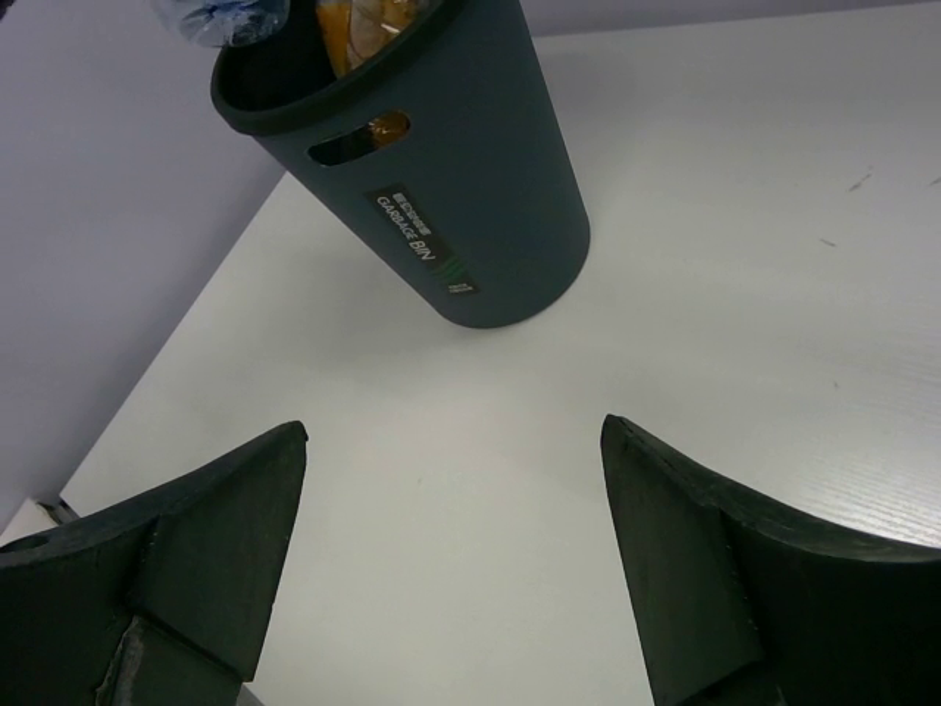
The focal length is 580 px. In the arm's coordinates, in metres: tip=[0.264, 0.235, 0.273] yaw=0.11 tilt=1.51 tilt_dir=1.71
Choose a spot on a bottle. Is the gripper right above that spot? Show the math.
Bottle: at (208, 22)
Where the gripper would land: (654, 622)
Offset right in the picture ≈ -0.129 m
Offset up in the picture ≈ 0.261 m
Picture right, in the arm's axes = (cos(yaw), sin(yaw)) = (cos(0.11), sin(0.11)) = (0.994, 0.110)
Picture up, in the arm's axes = (-sin(yaw), cos(yaw)) = (-0.110, 0.994)
Move = offset right × picture right + offset up × picture up = -0.129 × (0.994, 0.110) + 0.261 × (-0.110, 0.994) = (-0.157, 0.245) m
Target = tip + move = (0.264, 0.235) + (-0.157, 0.245) = (0.107, 0.480) m
Length of the move = √((-0.157)² + 0.245²) = 0.291 m
Lined up (within 0.02 m)? 0.291 ≥ 0.02, so no
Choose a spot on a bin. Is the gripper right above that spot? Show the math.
Bin: at (468, 205)
Where the gripper would land: (654, 622)
Offset right in the picture ≈ -0.041 m
Offset up in the picture ≈ 0.218 m
Picture right, in the arm's axes = (cos(yaw), sin(yaw)) = (cos(0.11), sin(0.11)) = (0.994, 0.110)
Picture up, in the arm's axes = (-sin(yaw), cos(yaw)) = (-0.110, 0.994)
Move = offset right × picture right + offset up × picture up = -0.041 × (0.994, 0.110) + 0.218 × (-0.110, 0.994) = (-0.065, 0.212) m
Target = tip + move = (0.264, 0.235) + (-0.065, 0.212) = (0.199, 0.447) m
Length of the move = √((-0.065)² + 0.212²) = 0.222 m
Lined up (within 0.02 m)? 0.222 ≥ 0.02, so no
